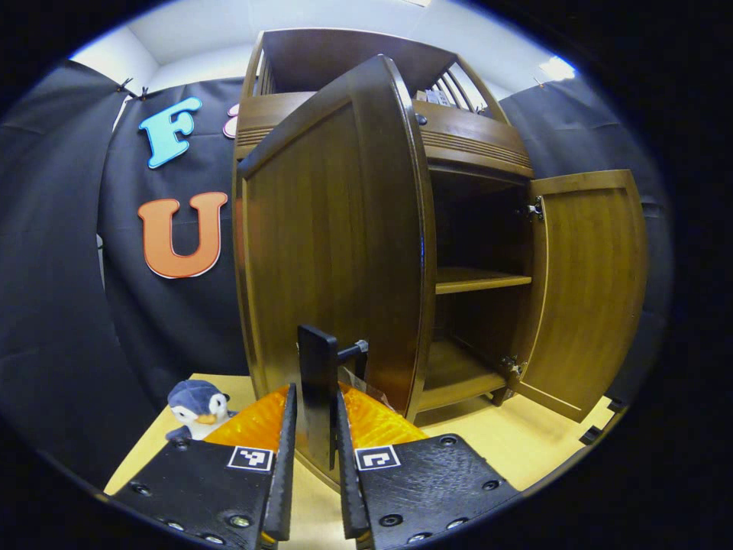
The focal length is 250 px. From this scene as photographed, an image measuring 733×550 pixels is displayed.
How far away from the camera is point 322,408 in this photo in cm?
11.2

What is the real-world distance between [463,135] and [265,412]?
49.0 centimetres

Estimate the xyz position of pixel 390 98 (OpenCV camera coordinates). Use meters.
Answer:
(0.021, -0.116, 0.108)

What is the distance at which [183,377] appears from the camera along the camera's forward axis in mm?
594

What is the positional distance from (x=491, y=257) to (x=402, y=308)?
51.3 cm

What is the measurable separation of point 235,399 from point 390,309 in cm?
62.5

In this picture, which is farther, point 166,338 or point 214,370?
point 214,370

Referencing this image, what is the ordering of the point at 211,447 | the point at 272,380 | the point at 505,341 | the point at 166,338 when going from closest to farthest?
1. the point at 211,447
2. the point at 272,380
3. the point at 505,341
4. the point at 166,338

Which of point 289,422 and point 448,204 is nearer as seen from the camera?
point 289,422

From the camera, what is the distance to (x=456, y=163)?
1.130ft

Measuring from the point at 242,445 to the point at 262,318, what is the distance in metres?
0.239

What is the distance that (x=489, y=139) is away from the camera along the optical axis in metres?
0.357

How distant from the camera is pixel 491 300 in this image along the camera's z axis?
0.564 m

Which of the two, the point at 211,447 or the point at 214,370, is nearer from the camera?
the point at 211,447

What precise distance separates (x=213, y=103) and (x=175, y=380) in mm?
1162

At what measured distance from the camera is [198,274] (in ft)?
1.956

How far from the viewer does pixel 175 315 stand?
1.878 feet

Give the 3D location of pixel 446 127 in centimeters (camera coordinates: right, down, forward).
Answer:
(15.3, -28.2, 33.6)

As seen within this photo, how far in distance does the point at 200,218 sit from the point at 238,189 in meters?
0.451

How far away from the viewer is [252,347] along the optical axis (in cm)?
31.0

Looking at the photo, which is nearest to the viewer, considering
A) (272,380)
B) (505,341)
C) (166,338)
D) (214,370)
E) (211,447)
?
(211,447)

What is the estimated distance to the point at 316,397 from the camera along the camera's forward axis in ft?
0.380

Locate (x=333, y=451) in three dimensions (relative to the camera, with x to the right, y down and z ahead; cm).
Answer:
(-1.3, 12.2, 11.2)
